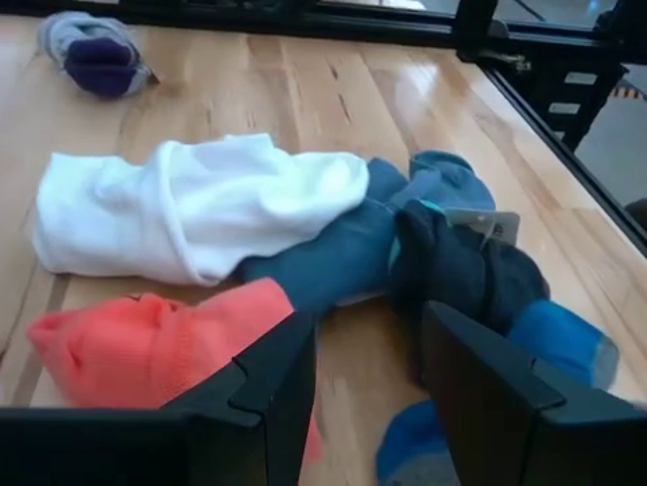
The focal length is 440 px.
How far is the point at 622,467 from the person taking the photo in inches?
1.67

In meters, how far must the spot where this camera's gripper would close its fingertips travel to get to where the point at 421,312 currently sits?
0.100

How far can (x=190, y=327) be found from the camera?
163mm

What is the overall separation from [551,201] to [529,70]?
31.7 centimetres

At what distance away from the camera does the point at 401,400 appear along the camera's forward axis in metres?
0.205

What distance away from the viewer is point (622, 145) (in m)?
2.002

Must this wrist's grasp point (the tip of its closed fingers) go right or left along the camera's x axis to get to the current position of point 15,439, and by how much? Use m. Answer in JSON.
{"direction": "left", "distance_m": 0.038}

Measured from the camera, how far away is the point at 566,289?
26.9 cm

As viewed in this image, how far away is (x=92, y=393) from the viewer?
16.2 centimetres

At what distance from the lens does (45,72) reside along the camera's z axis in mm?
376

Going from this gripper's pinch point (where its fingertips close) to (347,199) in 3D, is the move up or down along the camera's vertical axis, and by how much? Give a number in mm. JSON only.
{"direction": "up", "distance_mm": 41}

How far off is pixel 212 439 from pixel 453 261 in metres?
0.171

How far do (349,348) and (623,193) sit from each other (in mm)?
1902

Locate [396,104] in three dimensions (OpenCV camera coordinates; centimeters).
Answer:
(7.0, -13.1, 41.4)

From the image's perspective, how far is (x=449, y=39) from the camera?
0.532m

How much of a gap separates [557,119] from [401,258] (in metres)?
0.548

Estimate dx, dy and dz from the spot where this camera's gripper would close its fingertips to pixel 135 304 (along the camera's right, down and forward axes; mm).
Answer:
(-87, 4, 63)

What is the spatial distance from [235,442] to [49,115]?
36.7 centimetres

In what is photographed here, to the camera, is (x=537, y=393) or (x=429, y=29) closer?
(x=537, y=393)

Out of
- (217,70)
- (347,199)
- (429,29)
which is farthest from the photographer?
(429,29)

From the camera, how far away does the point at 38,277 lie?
22.9cm

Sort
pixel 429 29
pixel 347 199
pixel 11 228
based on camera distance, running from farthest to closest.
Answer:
1. pixel 429 29
2. pixel 11 228
3. pixel 347 199

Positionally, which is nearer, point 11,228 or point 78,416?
point 78,416

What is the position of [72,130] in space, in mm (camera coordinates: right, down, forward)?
(-184, -82, 323)

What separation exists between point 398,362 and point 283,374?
0.162 meters

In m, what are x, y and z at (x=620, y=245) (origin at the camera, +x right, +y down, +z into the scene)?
(0.215, 0.001, 0.308)

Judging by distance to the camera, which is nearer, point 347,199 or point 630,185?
point 347,199
